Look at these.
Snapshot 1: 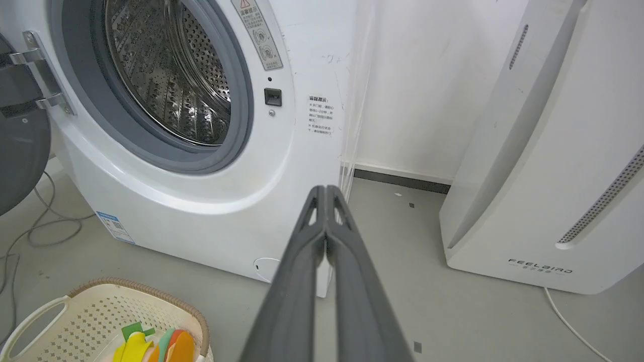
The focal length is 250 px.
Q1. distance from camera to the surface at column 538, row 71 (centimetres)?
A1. Around 39 cm.

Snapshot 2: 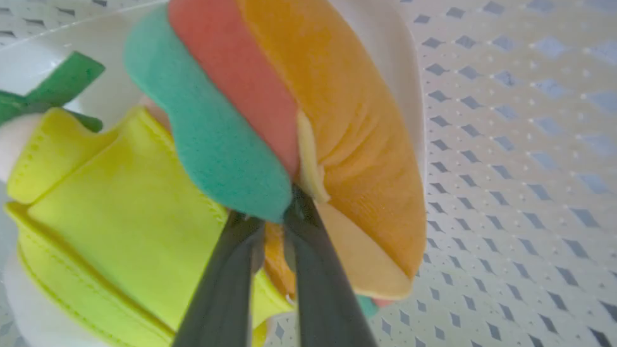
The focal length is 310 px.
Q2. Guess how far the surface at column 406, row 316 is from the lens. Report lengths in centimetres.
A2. Around 19 cm.

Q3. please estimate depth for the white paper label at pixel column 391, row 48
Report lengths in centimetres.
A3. Around 15 cm.

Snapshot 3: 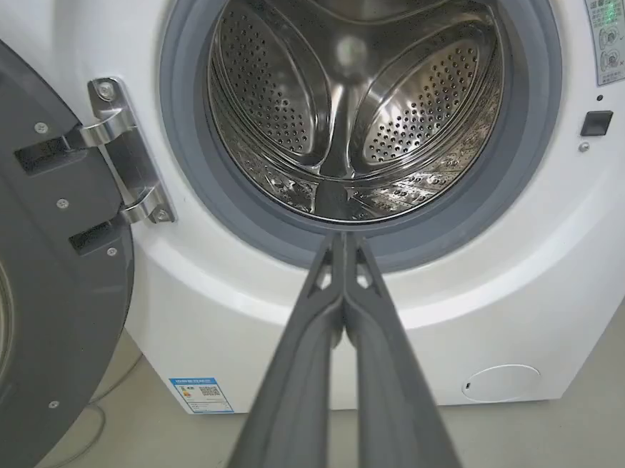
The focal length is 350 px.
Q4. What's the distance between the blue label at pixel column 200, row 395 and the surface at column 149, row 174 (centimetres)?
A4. Around 37 cm.

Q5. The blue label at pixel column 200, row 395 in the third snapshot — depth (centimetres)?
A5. Around 56 cm.

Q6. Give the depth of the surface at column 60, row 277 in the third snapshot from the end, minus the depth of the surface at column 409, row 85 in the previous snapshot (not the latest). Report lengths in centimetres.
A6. 45 cm.

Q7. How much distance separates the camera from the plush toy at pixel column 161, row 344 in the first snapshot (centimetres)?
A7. Around 42 cm.

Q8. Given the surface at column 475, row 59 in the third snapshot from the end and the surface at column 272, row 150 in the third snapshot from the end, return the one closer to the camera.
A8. The surface at column 272, row 150 in the third snapshot from the end.

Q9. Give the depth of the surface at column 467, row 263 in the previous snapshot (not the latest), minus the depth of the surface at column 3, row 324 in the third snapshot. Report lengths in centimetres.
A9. -12 cm.

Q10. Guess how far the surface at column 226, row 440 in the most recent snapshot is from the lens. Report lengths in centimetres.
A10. Around 58 cm.

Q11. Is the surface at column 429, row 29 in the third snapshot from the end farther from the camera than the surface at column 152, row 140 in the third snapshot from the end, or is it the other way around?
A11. The surface at column 429, row 29 in the third snapshot from the end.

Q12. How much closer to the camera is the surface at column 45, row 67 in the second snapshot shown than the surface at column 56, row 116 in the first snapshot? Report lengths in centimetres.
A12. 30 cm.

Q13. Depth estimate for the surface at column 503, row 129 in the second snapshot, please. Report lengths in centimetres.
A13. Around 12 cm.

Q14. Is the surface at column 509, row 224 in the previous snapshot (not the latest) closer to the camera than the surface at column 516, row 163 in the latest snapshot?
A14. Yep.

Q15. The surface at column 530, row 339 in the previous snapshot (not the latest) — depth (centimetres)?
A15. Around 13 cm.

